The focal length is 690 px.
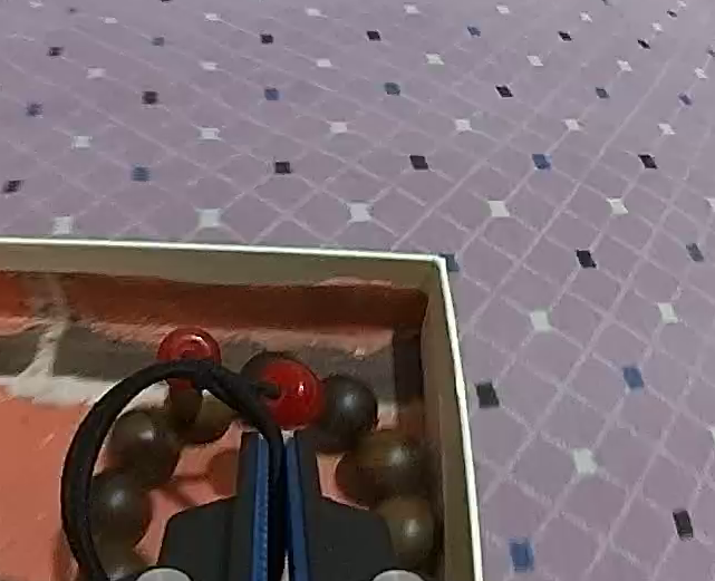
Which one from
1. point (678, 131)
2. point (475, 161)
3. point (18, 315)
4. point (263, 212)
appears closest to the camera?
point (18, 315)

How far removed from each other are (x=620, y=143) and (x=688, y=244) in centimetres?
6.3

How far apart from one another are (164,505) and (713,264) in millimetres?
220

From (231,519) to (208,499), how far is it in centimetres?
8.5

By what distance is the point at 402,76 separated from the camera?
0.31 m

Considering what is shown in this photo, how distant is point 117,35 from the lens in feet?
1.06

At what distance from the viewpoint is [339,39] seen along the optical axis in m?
0.33

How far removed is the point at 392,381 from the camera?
0.20 m

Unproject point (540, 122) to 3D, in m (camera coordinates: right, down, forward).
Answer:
(0.084, -0.075, 0.299)

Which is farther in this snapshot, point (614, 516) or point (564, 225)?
point (564, 225)

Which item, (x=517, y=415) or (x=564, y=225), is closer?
(x=517, y=415)

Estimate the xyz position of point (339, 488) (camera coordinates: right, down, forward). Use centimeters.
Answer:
(-0.4, 5.2, 17.6)

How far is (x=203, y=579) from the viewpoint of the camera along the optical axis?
8.3cm

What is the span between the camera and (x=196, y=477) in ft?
0.59

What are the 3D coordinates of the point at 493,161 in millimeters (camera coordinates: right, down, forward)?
(57, -53, 277)

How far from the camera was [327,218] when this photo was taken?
0.25 metres

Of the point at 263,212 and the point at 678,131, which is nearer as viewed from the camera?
the point at 263,212

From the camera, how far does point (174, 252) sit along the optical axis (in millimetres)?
191

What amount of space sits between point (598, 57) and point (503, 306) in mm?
192

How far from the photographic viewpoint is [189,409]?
17.7cm

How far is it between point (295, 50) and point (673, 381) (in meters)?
0.23

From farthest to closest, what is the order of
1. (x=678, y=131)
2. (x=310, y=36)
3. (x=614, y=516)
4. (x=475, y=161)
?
1. (x=310, y=36)
2. (x=678, y=131)
3. (x=475, y=161)
4. (x=614, y=516)

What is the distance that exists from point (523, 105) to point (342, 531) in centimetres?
25.6
